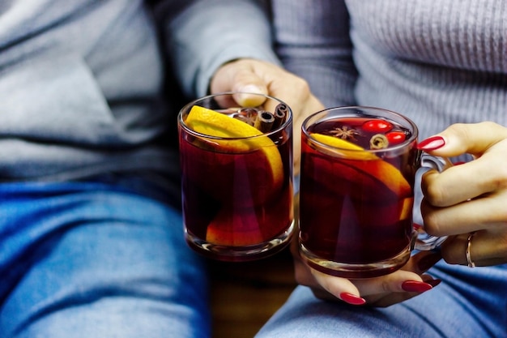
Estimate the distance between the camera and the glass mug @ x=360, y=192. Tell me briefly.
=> Around 572 mm.
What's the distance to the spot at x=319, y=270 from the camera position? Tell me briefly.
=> 621 mm.
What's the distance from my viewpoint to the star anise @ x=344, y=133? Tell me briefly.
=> Roughly 587 mm.
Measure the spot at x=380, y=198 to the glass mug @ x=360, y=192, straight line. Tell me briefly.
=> 13 mm
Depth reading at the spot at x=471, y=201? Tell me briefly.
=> Roughly 590 mm from the viewpoint.
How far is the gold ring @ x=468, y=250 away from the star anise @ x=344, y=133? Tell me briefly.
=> approx 121 mm
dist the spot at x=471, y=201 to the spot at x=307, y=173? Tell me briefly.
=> 106 mm
